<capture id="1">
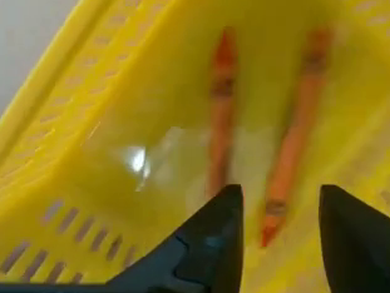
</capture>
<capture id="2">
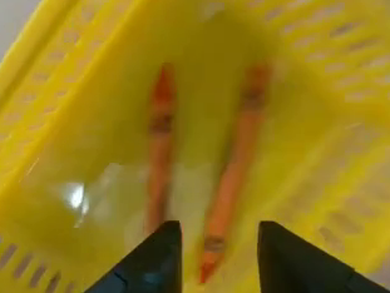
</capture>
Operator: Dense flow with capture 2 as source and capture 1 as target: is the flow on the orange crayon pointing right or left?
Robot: Right.
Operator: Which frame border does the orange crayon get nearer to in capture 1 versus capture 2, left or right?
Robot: Right.
